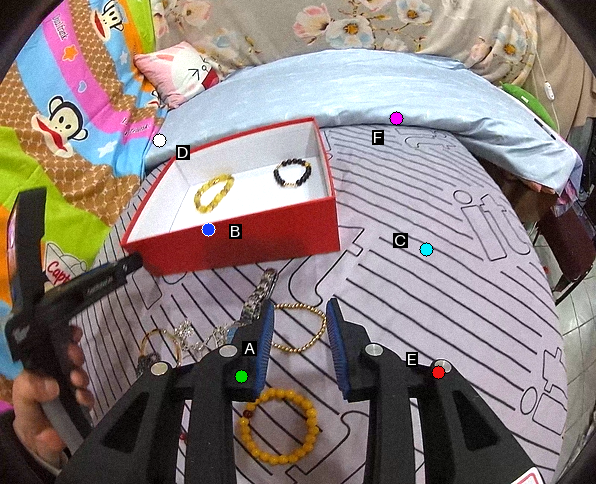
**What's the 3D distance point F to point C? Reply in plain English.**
It comes to 28.1 centimetres.

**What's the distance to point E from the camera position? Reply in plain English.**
Approximately 6.1 centimetres.

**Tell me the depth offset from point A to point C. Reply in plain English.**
13.0 centimetres, approximately.

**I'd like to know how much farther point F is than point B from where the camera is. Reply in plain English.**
Roughly 15.1 centimetres farther from the camera.

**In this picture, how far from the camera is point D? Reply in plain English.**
Estimated at 48.2 centimetres.

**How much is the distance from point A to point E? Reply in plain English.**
Somewhere around 6.8 centimetres.

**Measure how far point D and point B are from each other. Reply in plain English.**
The distance is about 49.7 centimetres.

